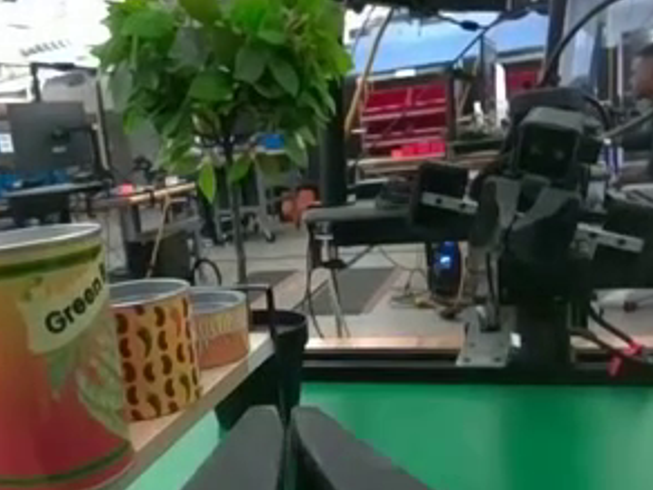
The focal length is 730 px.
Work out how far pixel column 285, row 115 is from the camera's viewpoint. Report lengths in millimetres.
~612 mm
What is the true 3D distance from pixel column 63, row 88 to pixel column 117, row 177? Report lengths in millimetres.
~934 mm
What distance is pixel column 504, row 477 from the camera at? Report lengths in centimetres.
~58.5 cm
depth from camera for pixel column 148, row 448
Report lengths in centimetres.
~31.7 cm
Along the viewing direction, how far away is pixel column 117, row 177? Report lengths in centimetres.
~472.1 cm
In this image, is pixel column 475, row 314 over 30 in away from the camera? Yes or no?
Yes
